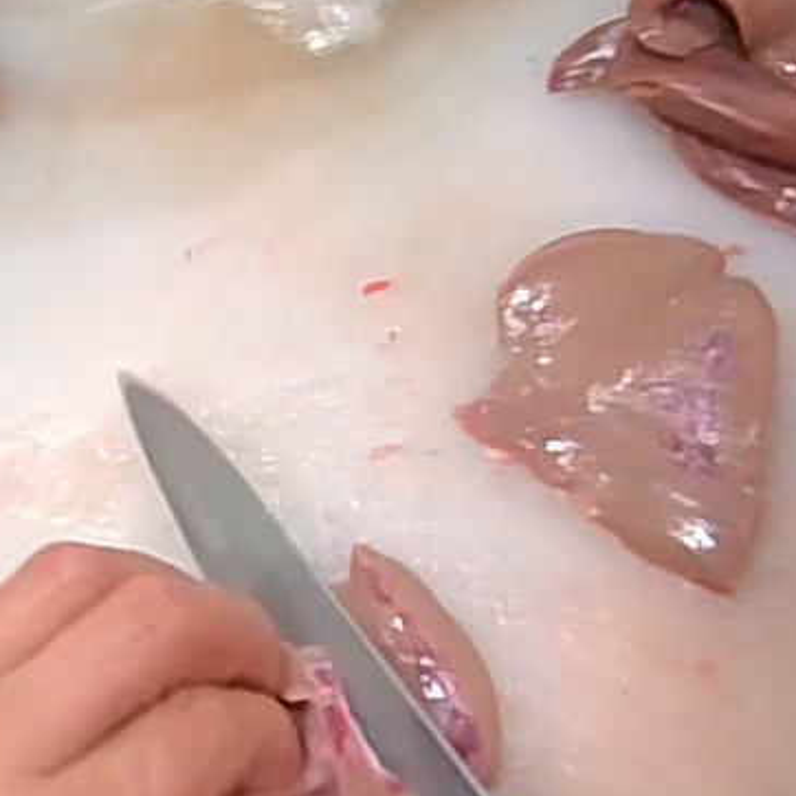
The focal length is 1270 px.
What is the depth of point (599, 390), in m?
0.30
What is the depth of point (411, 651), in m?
0.27
